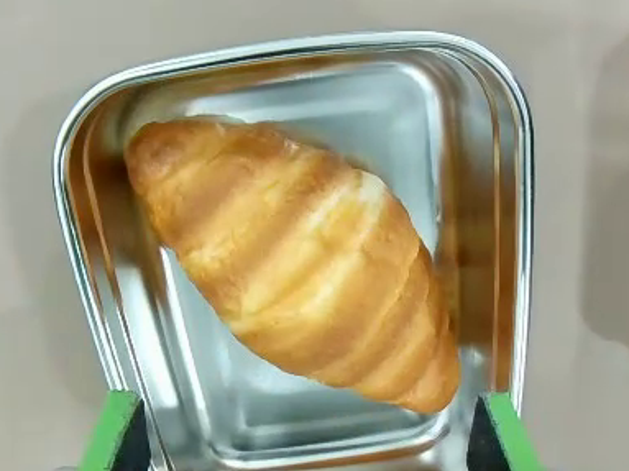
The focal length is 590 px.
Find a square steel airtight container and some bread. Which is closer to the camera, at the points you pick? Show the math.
Square steel airtight container: pixel (280, 470), depth ≈ 24.2 cm
Bread: pixel (312, 261), depth ≈ 16.9 cm
Comparison: 16.9 < 24.2
Closer to the camera: bread
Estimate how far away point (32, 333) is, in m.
0.226
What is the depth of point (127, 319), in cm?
18.1
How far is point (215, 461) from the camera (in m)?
0.238
